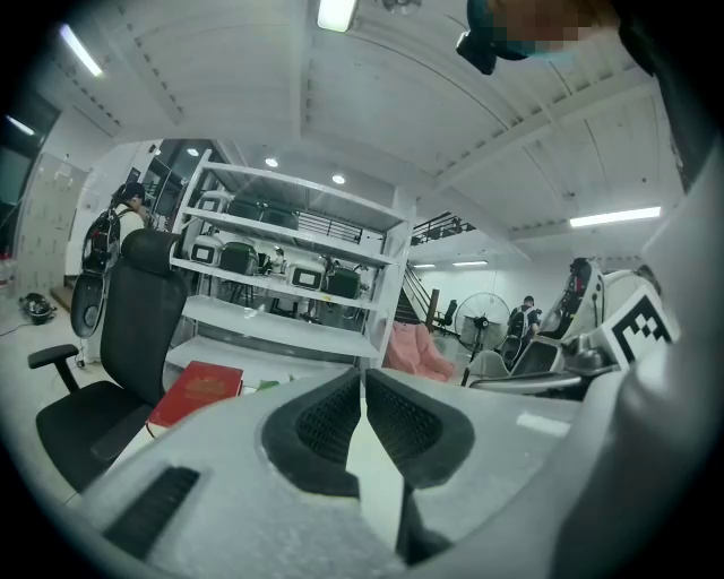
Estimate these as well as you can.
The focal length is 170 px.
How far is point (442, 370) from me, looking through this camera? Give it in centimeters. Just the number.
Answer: 159.3
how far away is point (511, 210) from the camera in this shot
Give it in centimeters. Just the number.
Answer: 218.2
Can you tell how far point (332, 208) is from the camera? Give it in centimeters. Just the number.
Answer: 162.7
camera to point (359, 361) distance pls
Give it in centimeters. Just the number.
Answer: 201.8
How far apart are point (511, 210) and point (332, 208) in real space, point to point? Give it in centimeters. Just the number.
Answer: 290.8
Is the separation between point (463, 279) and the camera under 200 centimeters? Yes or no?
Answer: no
